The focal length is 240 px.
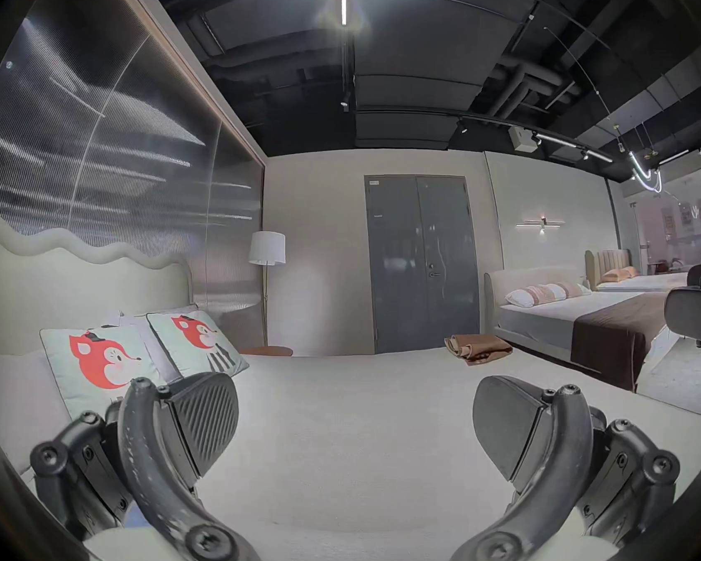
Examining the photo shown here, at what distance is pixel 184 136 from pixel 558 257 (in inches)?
194.22

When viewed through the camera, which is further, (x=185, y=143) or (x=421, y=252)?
(x=421, y=252)

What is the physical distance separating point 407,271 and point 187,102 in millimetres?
2943

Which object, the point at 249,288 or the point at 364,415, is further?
the point at 249,288

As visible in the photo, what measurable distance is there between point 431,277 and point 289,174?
93.64 inches

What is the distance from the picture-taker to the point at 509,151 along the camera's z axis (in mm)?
2890

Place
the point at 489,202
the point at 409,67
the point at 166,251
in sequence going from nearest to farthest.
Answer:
the point at 166,251
the point at 409,67
the point at 489,202

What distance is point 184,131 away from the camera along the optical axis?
126.5 cm

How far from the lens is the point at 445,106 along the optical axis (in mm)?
2005

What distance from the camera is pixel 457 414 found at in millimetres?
589

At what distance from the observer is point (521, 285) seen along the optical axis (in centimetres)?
260.0

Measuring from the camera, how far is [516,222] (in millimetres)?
2863

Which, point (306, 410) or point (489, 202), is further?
point (489, 202)

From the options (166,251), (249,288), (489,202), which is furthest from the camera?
(489,202)

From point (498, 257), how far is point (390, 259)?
157.3 cm

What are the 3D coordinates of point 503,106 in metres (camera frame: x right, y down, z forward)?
(2.388, -2.706, 2.480)

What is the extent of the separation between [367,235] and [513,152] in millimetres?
2897

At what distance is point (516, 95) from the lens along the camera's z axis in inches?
83.86

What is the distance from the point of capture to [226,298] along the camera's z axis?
2.026 m

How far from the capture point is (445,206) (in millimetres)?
2916

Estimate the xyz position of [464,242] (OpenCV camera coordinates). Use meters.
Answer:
(1.534, -0.493, 2.906)

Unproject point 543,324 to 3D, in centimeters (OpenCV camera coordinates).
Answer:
(182.6, 45.5, 173.8)

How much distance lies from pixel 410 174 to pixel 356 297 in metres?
1.803
